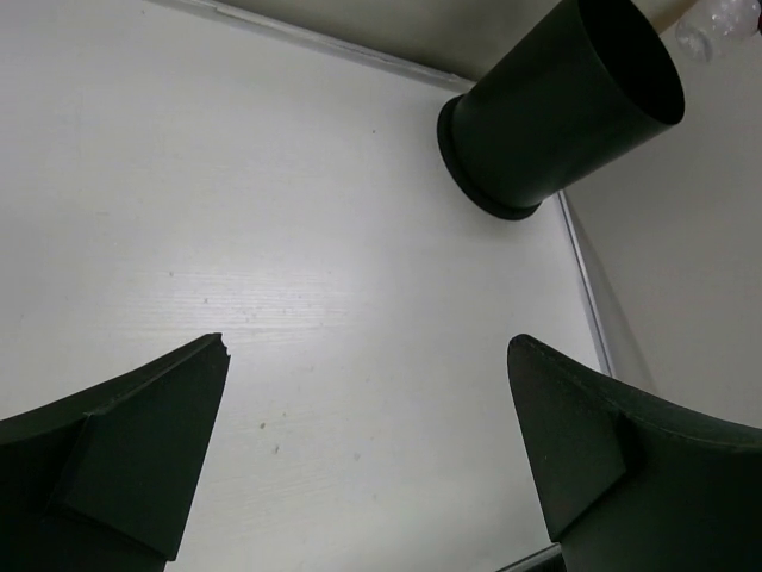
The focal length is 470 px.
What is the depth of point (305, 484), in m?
0.459
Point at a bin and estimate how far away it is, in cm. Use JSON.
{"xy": [560, 113], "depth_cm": 57.1}
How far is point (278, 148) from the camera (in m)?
0.561
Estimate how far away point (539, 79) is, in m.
0.571
